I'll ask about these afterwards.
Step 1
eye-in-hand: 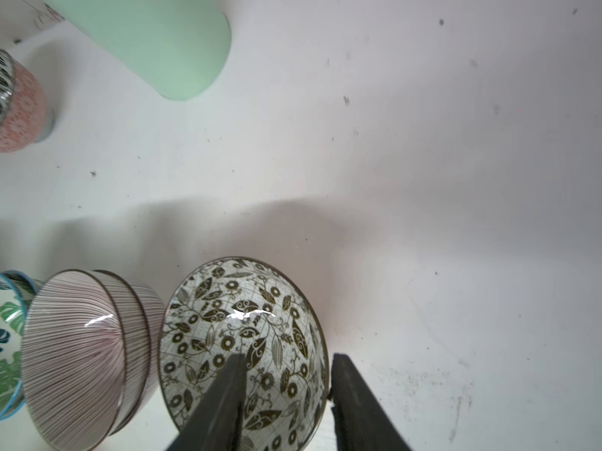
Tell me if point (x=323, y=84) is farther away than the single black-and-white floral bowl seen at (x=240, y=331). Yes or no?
yes
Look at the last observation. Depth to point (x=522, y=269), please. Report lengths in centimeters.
16.9
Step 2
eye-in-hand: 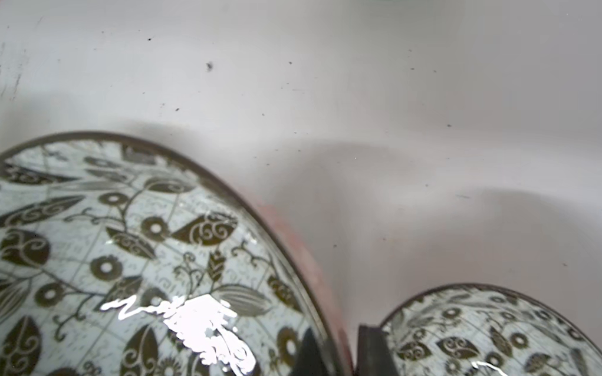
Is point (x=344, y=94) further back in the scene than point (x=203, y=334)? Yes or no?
yes
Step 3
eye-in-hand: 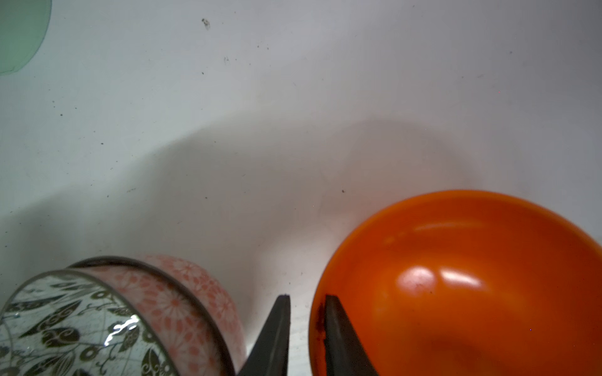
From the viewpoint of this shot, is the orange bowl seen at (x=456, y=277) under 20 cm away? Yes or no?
yes
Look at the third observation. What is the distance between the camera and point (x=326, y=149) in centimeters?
13.5
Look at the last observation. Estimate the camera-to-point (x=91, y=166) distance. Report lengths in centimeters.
16.0
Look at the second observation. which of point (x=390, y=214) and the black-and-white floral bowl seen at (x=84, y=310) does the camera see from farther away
point (x=390, y=214)
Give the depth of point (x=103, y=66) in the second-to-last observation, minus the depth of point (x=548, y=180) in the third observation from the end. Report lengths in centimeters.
17.8
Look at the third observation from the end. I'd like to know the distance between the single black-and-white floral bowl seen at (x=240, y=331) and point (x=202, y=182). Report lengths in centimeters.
13.4
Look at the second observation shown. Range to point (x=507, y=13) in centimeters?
23.0
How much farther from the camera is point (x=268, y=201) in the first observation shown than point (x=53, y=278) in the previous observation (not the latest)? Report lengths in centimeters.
9.4
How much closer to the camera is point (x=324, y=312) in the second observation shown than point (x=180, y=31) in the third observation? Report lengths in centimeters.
6.7
